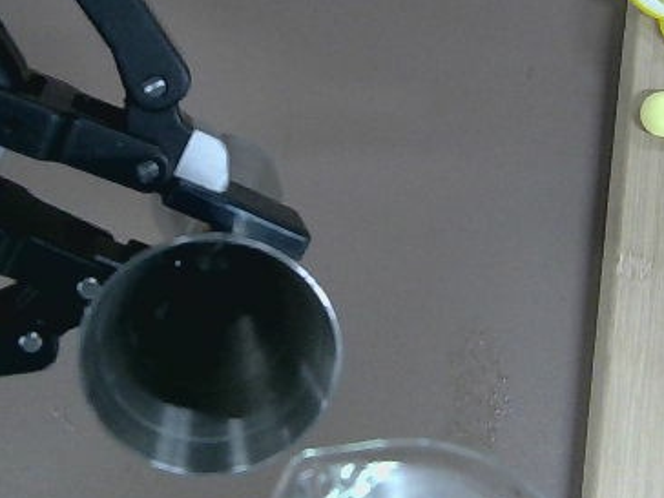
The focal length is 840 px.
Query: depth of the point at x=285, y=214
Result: roughly 22.2 centimeters
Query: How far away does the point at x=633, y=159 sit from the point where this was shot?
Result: roughly 41.7 centimeters
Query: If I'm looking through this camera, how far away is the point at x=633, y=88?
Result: roughly 41.7 centimeters
